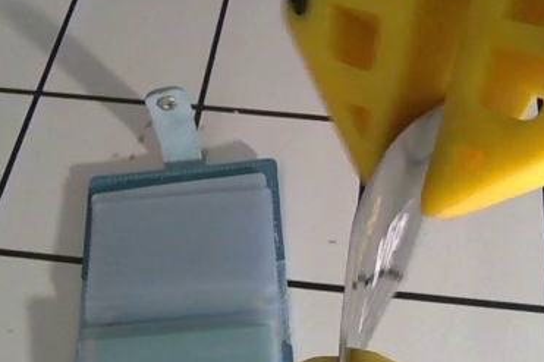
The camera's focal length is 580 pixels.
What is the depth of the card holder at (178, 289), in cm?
28.9
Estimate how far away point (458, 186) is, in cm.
9.6
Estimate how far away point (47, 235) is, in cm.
30.8
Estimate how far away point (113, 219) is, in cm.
30.4
